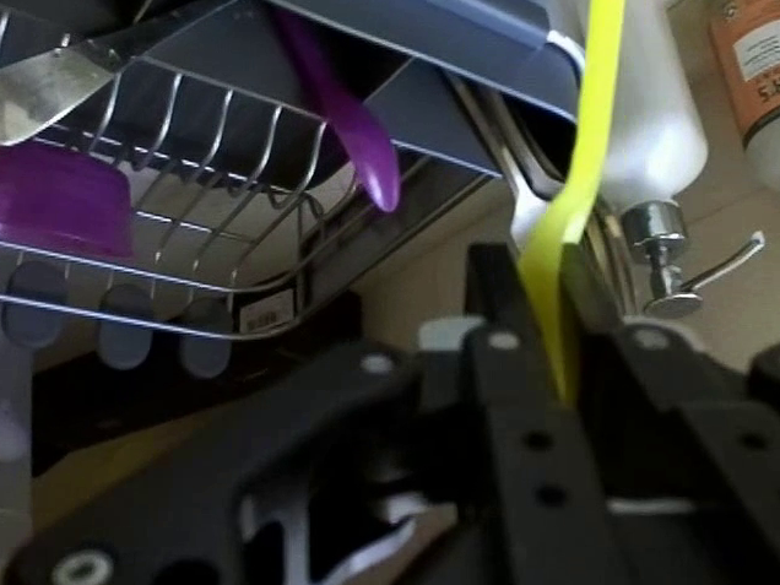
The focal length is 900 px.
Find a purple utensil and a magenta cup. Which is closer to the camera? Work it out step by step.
Purple utensil: at (352, 122), depth ≈ 34.9 cm
Magenta cup: at (31, 195), depth ≈ 47.0 cm
Compare the depths: 34.9 < 47.0
Closer: purple utensil
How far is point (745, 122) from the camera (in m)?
0.49
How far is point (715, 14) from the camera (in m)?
0.52
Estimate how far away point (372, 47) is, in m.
0.36
